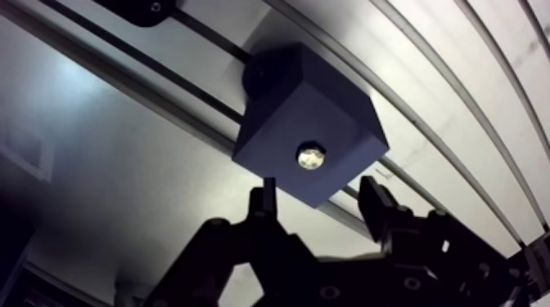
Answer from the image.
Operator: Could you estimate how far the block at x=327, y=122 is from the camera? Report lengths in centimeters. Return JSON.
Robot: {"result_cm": 18.3}
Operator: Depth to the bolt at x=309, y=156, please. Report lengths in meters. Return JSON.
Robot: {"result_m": 0.196}
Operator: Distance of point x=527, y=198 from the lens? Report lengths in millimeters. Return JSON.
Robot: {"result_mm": 299}
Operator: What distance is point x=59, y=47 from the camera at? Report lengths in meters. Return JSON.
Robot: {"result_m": 0.224}
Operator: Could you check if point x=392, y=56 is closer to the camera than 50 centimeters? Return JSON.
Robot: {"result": true}
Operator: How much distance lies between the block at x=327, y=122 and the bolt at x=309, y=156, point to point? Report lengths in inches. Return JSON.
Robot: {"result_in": 1.0}
